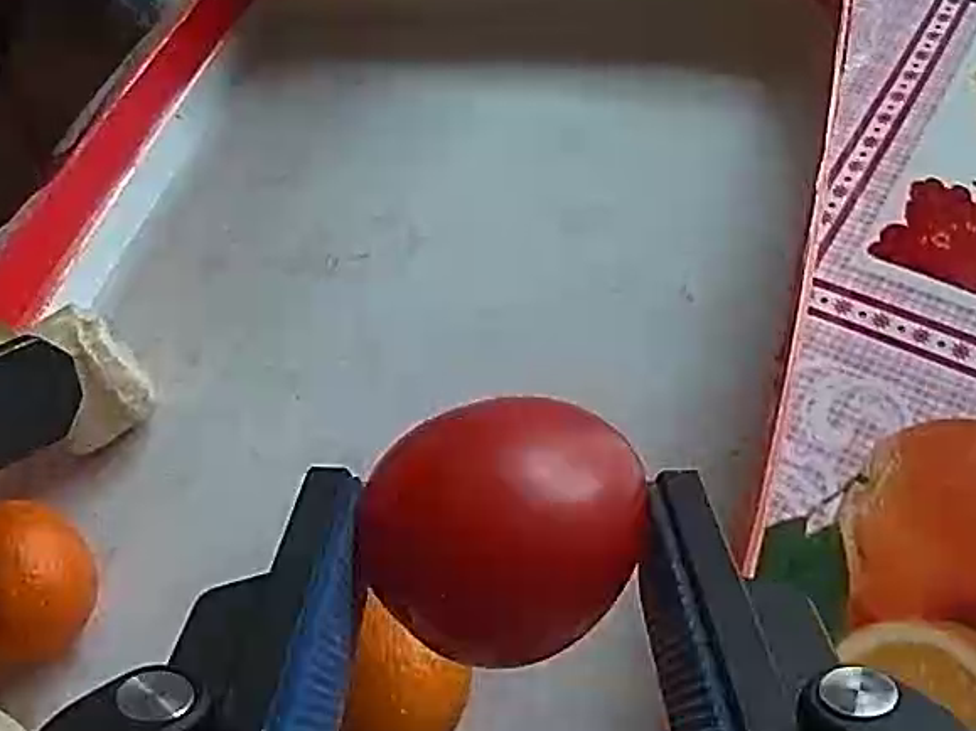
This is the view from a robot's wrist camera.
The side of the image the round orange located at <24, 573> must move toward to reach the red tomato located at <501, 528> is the right.
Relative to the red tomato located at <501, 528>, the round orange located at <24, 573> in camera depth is farther.
